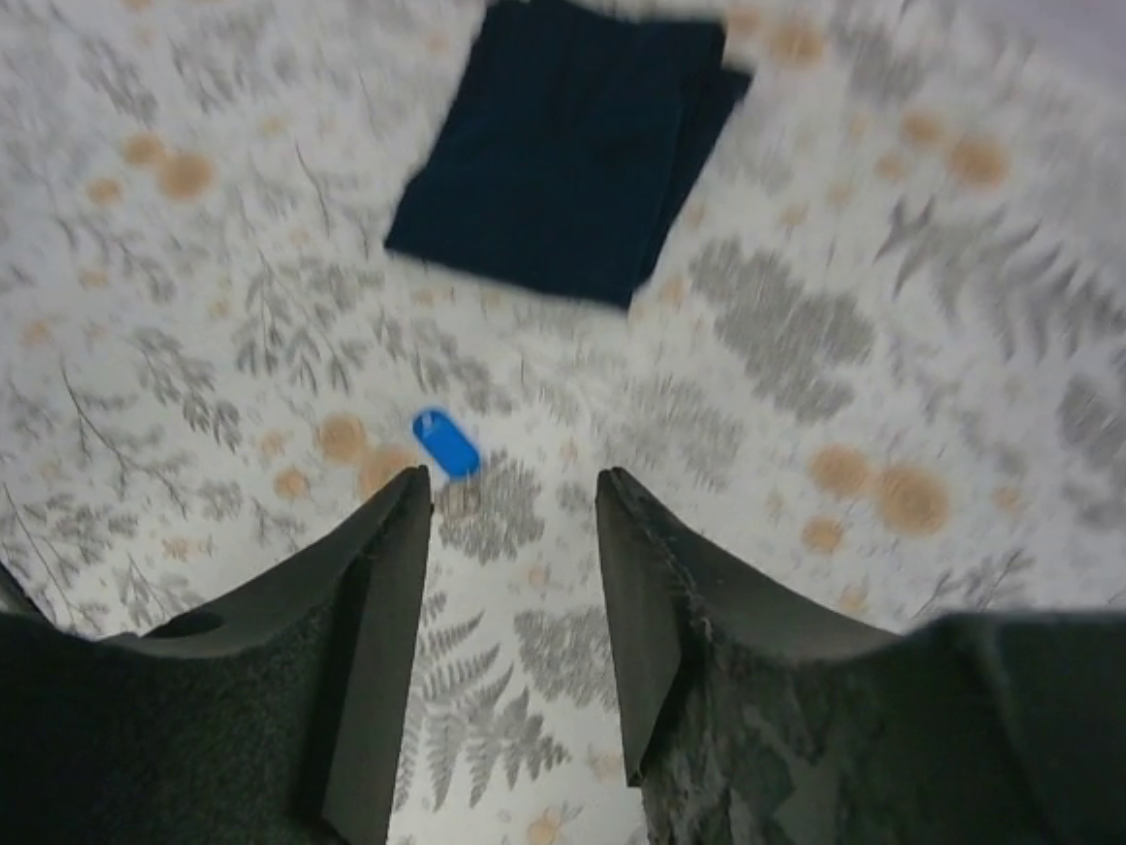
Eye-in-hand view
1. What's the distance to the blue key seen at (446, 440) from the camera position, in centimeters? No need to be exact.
43 centimeters
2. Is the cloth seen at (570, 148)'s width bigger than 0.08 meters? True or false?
true
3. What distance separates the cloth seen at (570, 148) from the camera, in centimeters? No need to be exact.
46 centimeters
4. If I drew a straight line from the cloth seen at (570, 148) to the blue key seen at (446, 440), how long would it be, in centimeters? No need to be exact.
19 centimeters
